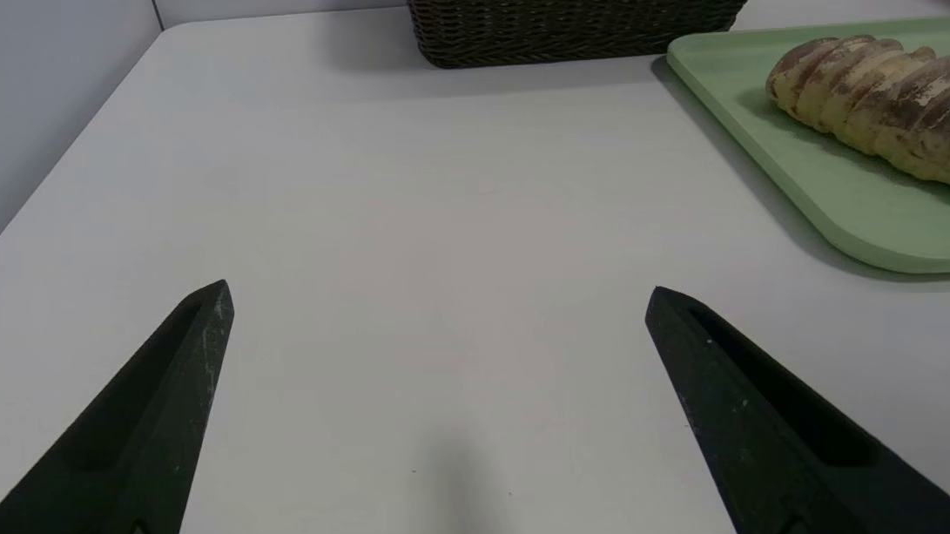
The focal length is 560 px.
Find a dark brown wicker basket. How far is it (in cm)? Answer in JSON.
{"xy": [470, 31], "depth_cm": 40.9}
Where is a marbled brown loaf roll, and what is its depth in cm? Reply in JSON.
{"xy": [865, 90], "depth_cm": 29.6}
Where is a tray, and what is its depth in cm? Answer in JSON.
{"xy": [880, 212], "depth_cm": 27.3}
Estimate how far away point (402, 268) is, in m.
0.27
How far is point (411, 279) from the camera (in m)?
0.26
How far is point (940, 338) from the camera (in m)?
0.22
